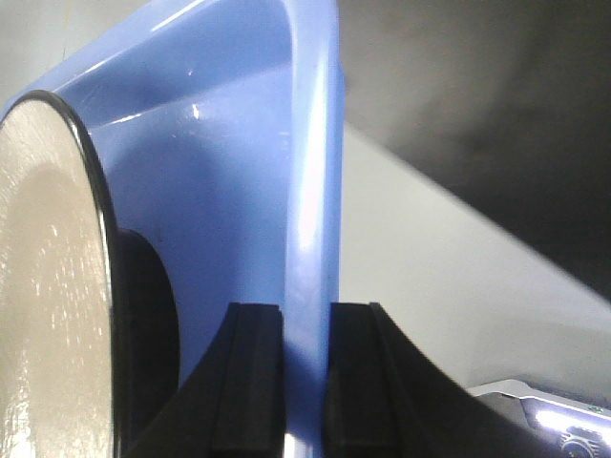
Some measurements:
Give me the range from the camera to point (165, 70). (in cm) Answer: 20.4cm
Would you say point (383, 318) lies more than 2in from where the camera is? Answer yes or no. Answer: yes
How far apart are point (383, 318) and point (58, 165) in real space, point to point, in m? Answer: 0.142m
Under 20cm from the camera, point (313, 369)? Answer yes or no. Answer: yes
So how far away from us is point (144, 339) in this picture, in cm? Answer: 20.0cm
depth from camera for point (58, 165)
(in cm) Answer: 18.2cm
